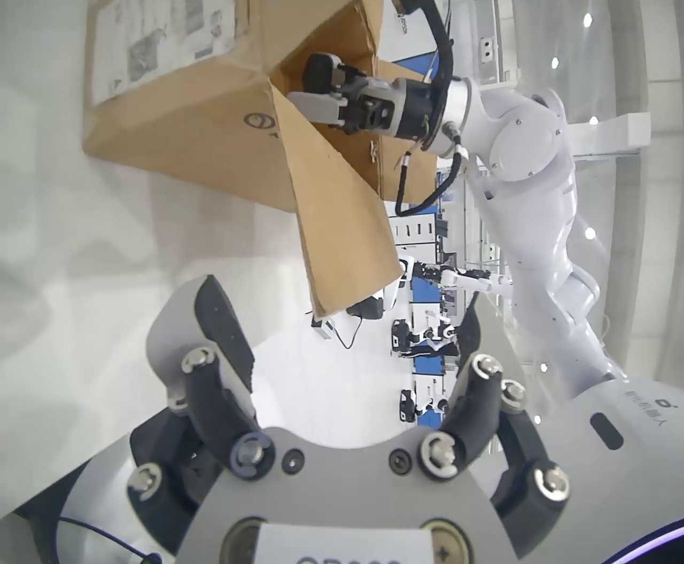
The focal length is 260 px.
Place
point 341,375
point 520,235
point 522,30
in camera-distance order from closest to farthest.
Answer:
1. point 520,235
2. point 341,375
3. point 522,30

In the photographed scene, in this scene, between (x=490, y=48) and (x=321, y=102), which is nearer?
(x=321, y=102)

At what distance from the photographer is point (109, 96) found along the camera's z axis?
141 mm

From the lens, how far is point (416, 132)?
0.26m

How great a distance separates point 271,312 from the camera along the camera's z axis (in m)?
0.39

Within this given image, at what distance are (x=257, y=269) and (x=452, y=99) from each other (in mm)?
304

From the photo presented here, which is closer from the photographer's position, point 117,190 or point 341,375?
point 117,190

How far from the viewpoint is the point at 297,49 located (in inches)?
3.93

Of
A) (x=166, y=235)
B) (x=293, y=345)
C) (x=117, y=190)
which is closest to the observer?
(x=117, y=190)

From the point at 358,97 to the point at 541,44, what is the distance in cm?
704.7

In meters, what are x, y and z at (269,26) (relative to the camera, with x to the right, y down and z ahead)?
(-0.035, -0.110, 0.103)

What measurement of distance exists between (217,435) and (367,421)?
3645mm

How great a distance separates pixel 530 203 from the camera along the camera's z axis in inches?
11.73

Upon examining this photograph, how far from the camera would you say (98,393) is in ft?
0.59

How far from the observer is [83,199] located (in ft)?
0.57

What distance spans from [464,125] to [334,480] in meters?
0.30

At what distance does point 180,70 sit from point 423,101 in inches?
8.37

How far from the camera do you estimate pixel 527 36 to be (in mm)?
4388

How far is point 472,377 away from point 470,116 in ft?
0.87

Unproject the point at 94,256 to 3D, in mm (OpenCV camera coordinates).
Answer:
(-191, -19, 181)

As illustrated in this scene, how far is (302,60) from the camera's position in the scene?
0.38 meters

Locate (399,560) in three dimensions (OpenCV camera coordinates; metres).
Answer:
(0.009, 0.050, 0.043)

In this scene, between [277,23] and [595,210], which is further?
[595,210]
